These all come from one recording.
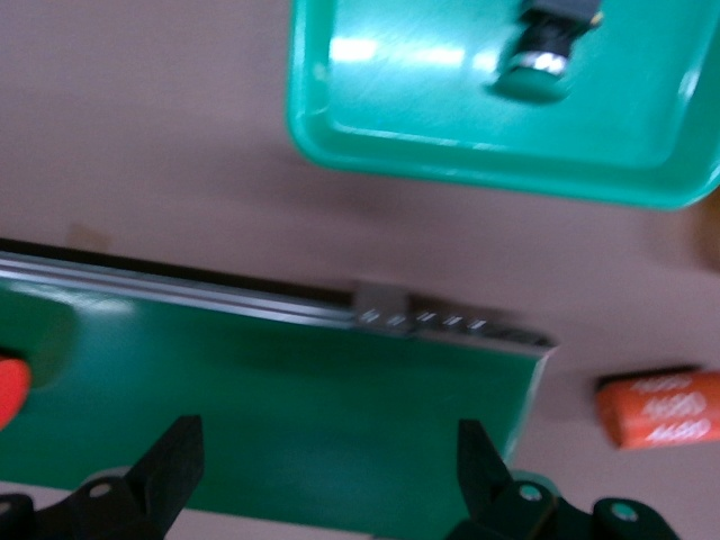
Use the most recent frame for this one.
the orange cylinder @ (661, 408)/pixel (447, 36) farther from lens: The orange cylinder @ (661, 408)
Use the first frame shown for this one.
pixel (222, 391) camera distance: 10.0 in
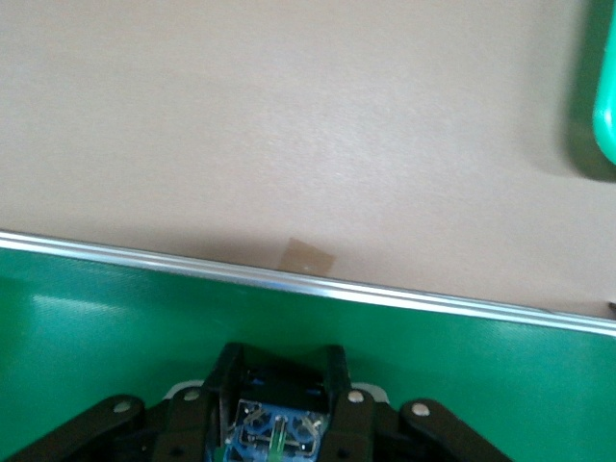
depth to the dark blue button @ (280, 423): 5.2 in
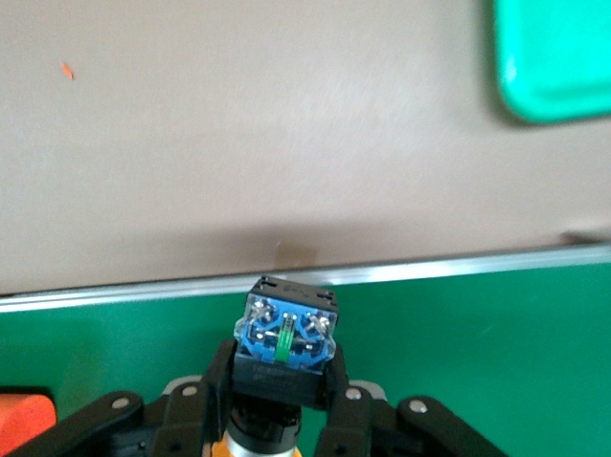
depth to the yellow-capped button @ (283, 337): 5.2 in
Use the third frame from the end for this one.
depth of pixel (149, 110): 10.6 in
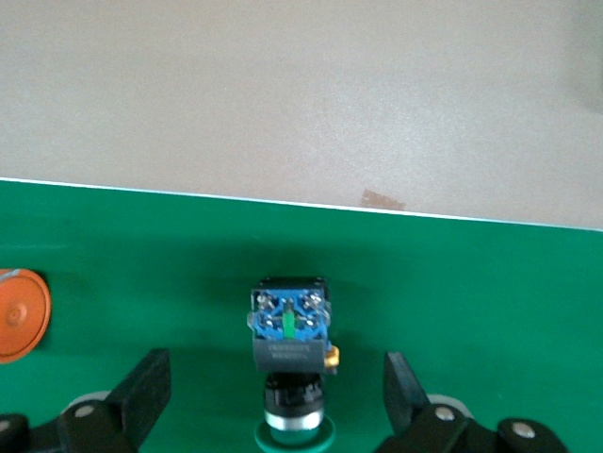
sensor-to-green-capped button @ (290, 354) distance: 6.1 in
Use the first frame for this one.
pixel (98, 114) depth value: 10.7 in
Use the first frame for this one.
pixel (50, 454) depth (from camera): 10.8 in
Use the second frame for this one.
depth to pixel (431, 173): 8.6 in
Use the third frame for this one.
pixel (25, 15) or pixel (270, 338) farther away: Pixel (25, 15)
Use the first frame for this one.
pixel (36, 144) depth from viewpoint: 11.1 in
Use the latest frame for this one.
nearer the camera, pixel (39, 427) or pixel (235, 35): Pixel (39, 427)
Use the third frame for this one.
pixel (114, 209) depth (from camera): 10.5 in
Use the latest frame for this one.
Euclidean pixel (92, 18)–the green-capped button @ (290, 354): 10.6 in
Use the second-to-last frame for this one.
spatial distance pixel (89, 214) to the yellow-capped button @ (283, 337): 8.2 in
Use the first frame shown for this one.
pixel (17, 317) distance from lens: 9.5 in
